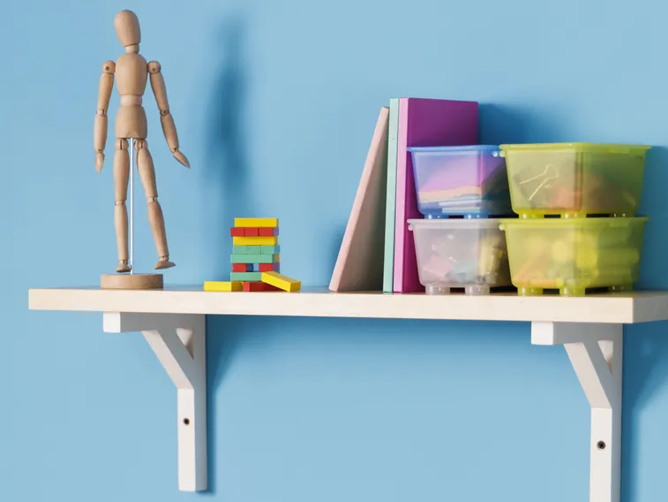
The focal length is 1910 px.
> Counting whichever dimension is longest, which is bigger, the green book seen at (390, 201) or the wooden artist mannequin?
The wooden artist mannequin
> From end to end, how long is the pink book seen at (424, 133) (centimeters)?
Approximately 21 cm
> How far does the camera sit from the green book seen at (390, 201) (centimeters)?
Approximately 210 cm
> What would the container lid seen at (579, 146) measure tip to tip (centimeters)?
Approximately 16 cm
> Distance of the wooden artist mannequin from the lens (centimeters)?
Approximately 226 cm
